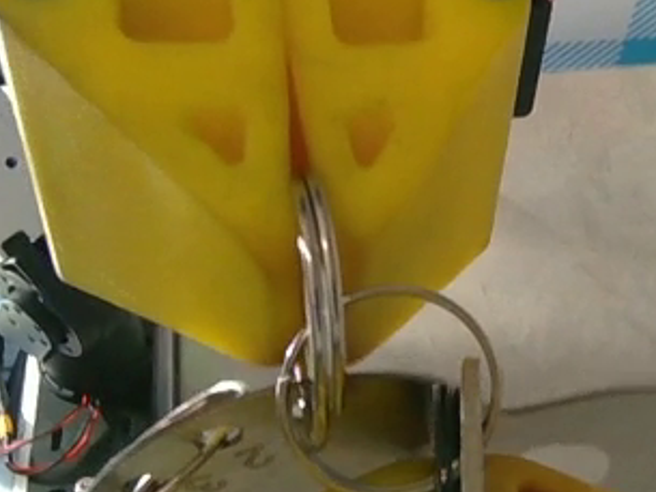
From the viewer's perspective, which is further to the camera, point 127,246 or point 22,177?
point 22,177

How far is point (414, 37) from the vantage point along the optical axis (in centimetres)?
8.3

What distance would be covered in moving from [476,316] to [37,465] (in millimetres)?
291

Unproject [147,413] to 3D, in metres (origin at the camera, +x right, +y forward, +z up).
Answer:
(-0.109, 0.549, -0.103)

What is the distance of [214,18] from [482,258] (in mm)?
563

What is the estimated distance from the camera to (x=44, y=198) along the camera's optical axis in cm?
8.4

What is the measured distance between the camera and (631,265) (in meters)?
0.62

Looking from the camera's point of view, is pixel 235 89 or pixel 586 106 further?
pixel 586 106

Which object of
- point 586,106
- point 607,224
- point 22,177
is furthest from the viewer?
point 586,106

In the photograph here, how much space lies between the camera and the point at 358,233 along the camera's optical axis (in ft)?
0.23

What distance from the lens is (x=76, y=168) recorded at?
7.8cm

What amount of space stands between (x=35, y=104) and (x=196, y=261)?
20mm

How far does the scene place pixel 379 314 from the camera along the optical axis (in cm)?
7.5

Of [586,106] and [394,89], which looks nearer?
[394,89]

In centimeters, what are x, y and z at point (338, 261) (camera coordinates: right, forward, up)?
(0.1, 6.8, -0.1)

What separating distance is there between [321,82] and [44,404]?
0.52 meters

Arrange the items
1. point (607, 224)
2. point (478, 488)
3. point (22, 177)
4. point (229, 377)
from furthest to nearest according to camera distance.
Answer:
point (607, 224) > point (229, 377) > point (22, 177) > point (478, 488)

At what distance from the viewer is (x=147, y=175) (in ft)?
0.23

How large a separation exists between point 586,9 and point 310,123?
78.4 cm

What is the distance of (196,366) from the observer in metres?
0.58

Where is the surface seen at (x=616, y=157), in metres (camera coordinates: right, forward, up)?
(0.245, 0.692, 0.075)

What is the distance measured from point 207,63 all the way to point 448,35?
0.02 m

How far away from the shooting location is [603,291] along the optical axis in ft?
1.99
